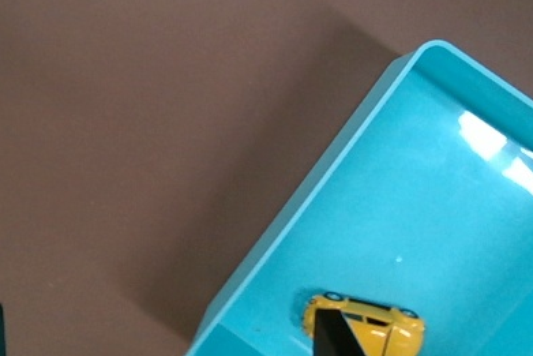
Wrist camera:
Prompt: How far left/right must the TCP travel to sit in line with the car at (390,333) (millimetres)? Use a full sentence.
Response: Relative to the jaws, the side-to-side position of the car at (390,333) is 181 millimetres to the right.

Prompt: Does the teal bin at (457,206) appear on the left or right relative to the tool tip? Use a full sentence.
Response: With respect to the fingers, the teal bin at (457,206) is located on the right.

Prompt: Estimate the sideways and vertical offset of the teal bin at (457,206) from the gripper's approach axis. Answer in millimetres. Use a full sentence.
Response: The alignment correction needed for the teal bin at (457,206) in the tool frame is 243 millimetres to the right and 45 millimetres down.

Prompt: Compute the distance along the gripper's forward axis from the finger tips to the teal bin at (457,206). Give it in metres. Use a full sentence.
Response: Only counting the approach direction, the teal bin at (457,206) is forward of the fingertip plane by 0.29 metres.

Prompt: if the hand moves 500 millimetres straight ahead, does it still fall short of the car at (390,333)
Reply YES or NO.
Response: NO.

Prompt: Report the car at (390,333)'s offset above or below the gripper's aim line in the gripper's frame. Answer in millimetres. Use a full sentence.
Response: The TCP, moving up or down in the gripper's frame to center on the car at (390,333), needs to go 153 millimetres down.

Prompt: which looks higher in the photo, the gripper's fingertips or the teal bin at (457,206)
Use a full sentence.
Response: The teal bin at (457,206) is higher in the photo.

